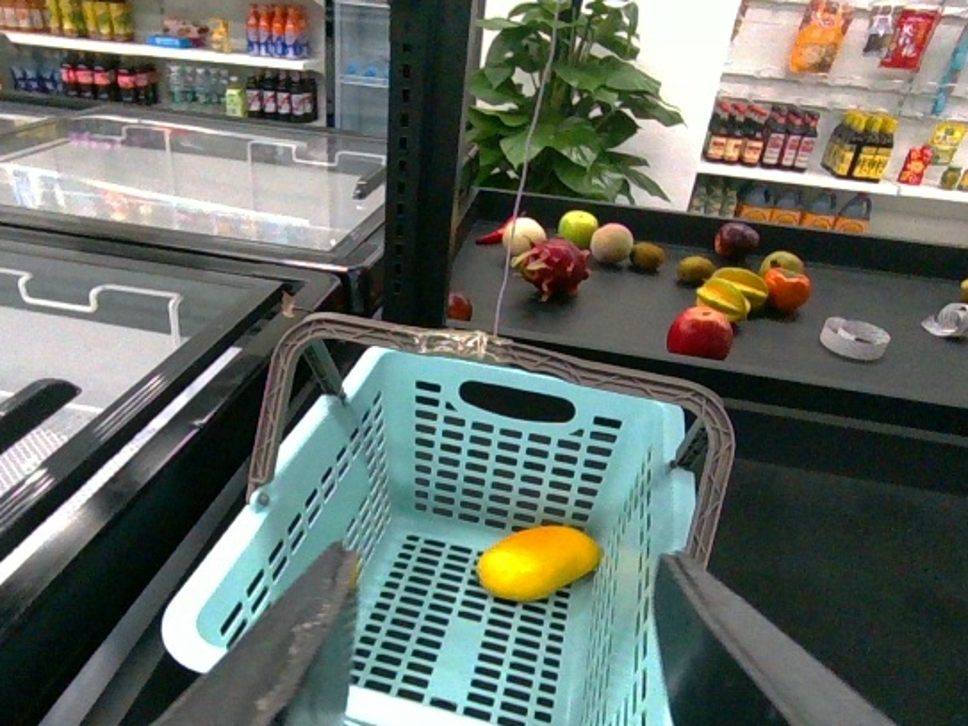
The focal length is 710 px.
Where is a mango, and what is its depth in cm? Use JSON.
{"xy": [539, 561], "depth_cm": 64.7}
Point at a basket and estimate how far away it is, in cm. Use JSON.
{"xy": [400, 464], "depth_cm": 71.9}
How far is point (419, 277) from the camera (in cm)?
91.7
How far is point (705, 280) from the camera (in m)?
1.381
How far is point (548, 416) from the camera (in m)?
0.668
